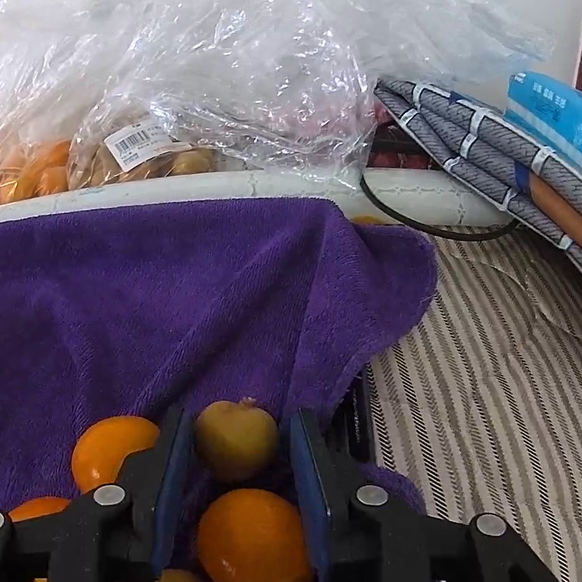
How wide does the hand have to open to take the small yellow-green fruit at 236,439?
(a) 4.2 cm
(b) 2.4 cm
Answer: (b) 2.4 cm
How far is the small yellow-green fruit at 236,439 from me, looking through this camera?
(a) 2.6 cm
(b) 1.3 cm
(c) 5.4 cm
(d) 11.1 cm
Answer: (d) 11.1 cm
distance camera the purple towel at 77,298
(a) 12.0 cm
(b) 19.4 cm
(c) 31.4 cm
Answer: (b) 19.4 cm
